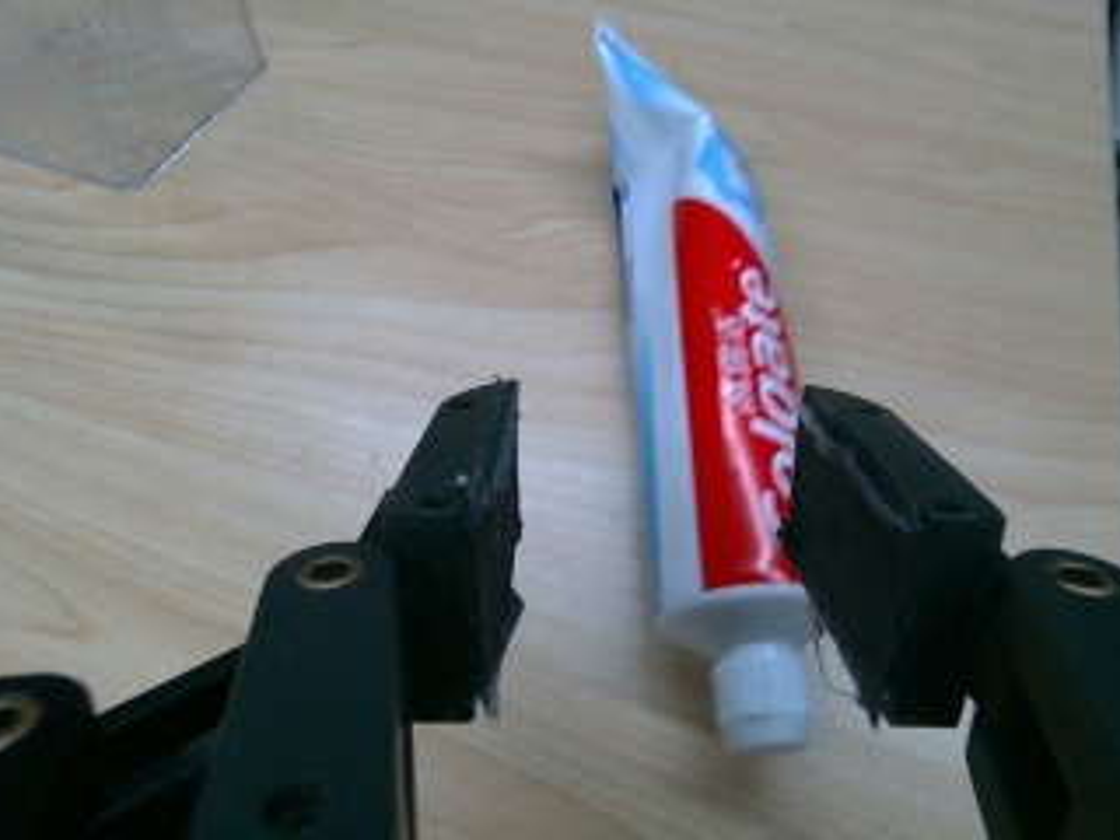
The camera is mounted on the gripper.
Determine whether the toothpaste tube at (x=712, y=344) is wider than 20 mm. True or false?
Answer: True
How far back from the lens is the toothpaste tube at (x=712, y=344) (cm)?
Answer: Approx. 17 cm
